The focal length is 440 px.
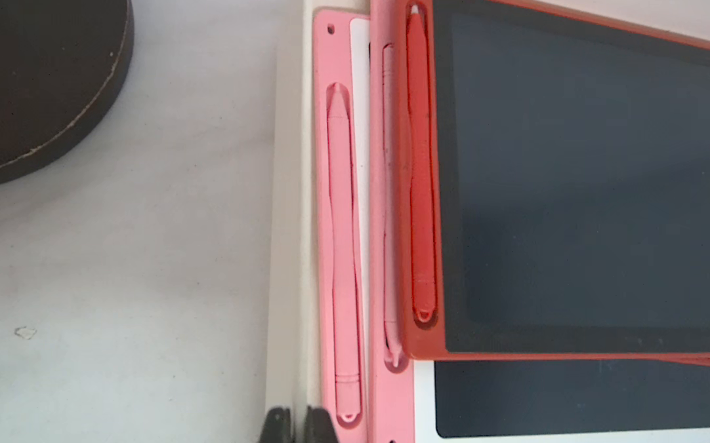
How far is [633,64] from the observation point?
0.21m

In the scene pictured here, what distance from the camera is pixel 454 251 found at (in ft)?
0.55

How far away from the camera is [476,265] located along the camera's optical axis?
0.17 meters

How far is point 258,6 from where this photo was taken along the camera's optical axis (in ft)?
0.59

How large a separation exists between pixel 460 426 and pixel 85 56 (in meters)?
0.18

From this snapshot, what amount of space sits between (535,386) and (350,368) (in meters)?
0.07

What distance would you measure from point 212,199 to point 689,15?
0.787ft

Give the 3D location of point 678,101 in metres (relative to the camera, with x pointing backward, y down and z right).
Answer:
(-0.217, -0.051, 0.141)

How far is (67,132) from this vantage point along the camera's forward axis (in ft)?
0.43

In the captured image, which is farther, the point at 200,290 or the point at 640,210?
the point at 640,210

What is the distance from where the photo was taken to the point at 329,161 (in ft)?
0.54

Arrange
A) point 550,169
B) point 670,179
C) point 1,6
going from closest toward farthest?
point 1,6
point 550,169
point 670,179

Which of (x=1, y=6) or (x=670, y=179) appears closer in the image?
(x=1, y=6)

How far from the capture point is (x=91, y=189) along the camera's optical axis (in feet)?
0.48

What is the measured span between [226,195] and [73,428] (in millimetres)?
89

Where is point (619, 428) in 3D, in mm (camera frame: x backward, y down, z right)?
(-196, 73, 99)

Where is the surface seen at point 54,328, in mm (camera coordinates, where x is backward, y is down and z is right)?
(-139, 34, -102)

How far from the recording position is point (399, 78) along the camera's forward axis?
16.4cm

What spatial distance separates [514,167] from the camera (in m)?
0.18

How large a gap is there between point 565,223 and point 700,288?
7.1 cm

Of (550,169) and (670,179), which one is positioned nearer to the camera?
(550,169)

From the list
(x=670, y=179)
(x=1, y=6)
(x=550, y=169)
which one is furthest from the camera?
(x=670, y=179)

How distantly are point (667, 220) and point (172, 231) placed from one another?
0.20m
